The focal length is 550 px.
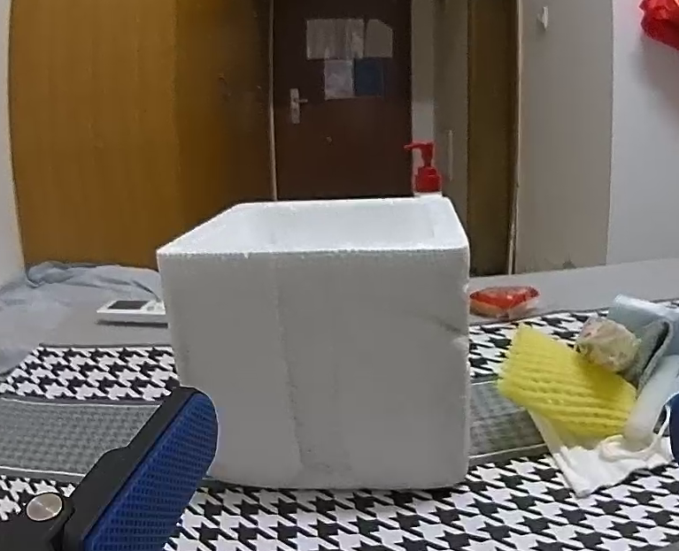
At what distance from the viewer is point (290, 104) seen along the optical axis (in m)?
3.90

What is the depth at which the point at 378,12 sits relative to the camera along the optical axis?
3.71m

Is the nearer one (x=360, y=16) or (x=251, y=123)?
(x=251, y=123)

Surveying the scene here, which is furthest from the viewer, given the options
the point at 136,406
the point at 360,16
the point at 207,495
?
the point at 360,16

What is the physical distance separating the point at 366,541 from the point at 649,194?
154.0cm

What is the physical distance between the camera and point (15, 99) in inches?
56.72

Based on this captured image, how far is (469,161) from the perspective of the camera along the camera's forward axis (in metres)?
2.99

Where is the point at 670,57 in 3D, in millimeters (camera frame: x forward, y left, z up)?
(1331, -983, 658)

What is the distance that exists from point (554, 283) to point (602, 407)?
14.34 inches

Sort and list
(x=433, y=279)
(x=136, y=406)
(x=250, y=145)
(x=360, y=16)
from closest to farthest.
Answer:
(x=433, y=279) → (x=136, y=406) → (x=250, y=145) → (x=360, y=16)

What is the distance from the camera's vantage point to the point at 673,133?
1401 mm

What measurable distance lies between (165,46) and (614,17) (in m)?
1.31

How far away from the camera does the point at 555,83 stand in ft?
5.82

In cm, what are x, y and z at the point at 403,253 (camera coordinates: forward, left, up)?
(28.7, -3.4, 1.2)

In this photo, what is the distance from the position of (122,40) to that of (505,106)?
2.09 meters

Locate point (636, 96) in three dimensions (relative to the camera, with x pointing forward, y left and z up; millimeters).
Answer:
(1371, -864, 525)

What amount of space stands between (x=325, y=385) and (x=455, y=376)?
0.247 ft

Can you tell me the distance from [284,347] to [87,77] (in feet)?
4.84

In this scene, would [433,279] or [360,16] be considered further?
[360,16]

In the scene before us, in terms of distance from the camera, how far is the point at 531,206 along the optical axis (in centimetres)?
213.2

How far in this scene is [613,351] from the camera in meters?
0.34

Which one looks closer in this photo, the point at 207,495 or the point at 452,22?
the point at 207,495

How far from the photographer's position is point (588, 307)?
0.60 meters
